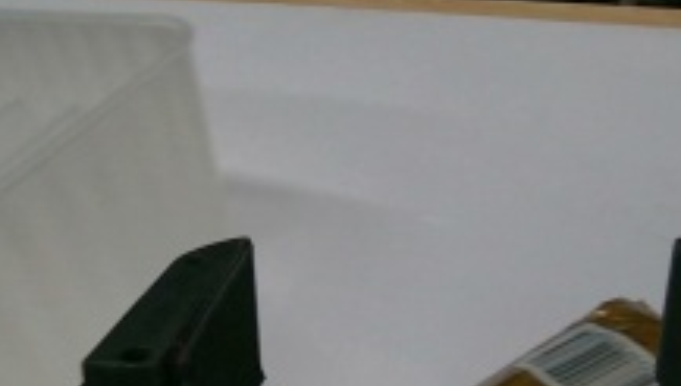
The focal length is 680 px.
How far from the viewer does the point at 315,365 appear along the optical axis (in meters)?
0.22

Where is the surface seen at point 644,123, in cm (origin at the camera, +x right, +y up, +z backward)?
(14.1, 3.2, -30.7)

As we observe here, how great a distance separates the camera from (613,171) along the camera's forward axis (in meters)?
0.28

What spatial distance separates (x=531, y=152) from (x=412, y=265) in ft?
0.29

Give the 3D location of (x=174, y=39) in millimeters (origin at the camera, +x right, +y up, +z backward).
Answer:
(-53, 49, -230)

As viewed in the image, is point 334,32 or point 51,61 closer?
point 51,61

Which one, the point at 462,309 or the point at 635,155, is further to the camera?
the point at 635,155

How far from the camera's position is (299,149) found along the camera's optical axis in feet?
1.10

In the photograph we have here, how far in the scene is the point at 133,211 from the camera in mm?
205

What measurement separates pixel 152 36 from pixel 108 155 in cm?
5.8

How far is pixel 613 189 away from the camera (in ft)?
0.89

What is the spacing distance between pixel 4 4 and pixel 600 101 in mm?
471

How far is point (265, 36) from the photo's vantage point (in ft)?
1.47

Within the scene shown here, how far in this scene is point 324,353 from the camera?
0.23 meters

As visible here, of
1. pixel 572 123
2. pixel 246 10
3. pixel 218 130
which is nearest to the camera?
pixel 572 123

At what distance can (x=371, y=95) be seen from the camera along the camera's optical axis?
366mm

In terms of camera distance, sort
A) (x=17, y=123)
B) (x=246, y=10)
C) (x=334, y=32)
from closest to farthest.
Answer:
(x=17, y=123) < (x=334, y=32) < (x=246, y=10)

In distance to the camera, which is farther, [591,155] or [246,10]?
[246,10]

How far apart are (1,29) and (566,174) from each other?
0.22m

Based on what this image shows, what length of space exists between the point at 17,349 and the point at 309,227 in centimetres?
13.2

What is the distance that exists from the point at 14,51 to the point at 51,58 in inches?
0.68

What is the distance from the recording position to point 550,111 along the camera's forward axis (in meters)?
0.33

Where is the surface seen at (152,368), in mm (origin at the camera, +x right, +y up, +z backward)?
(-19, -18, -71)
